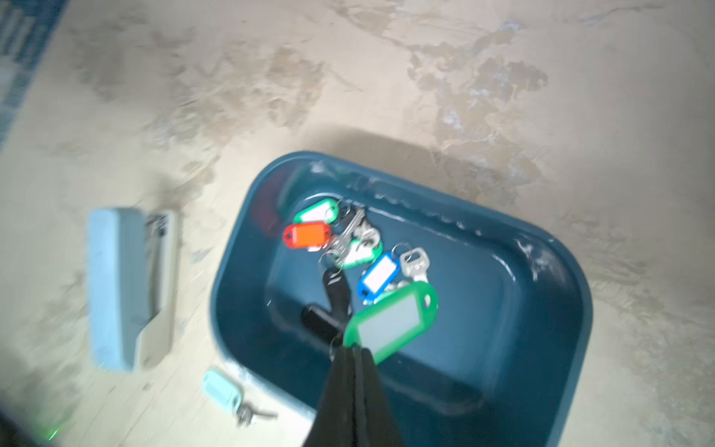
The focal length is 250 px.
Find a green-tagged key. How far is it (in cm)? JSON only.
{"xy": [324, 211], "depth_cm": 24.9}
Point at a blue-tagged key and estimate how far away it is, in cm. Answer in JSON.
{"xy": [383, 270], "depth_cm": 23.4}
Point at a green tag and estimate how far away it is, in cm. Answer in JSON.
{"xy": [375, 325], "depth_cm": 9.1}
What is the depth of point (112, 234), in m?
0.224
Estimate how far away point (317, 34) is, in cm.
28.7
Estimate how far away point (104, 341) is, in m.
0.226
